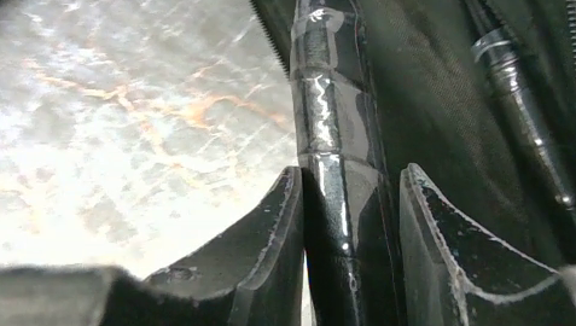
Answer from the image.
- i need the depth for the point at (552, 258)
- 21.8 cm
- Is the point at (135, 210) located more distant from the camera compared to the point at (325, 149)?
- yes
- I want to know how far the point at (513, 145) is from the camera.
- 23.3 cm
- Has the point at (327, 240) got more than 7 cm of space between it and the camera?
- yes
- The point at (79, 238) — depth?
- 26.7 cm
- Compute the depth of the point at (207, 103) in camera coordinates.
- 28.0 cm
